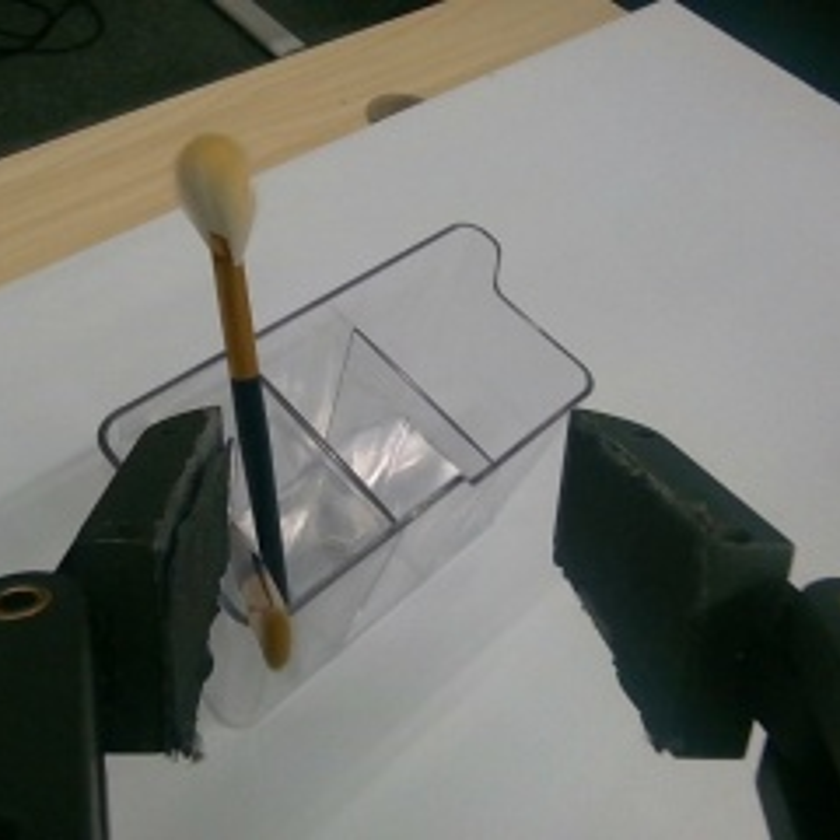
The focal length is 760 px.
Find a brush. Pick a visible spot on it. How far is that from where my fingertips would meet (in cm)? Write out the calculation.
Where the fingertips would meet: pixel (394, 471), depth ≈ 11.4 cm
Brush: pixel (211, 173), depth ≈ 15.8 cm
Ahead = object depth − fingertip depth = 15.8 − 11.4 = 4.4 cm
Right of the fingertips ≈ -3.4 cm
Down from the fingertips ≈ -5.9 cm
Total distance = √(ahead² + right² + down²) = √(4.4² + (-3.4)² + (-5.9)²) = 8.1 cm
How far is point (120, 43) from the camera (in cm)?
149.3
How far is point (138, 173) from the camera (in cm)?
39.5
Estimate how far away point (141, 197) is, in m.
0.385
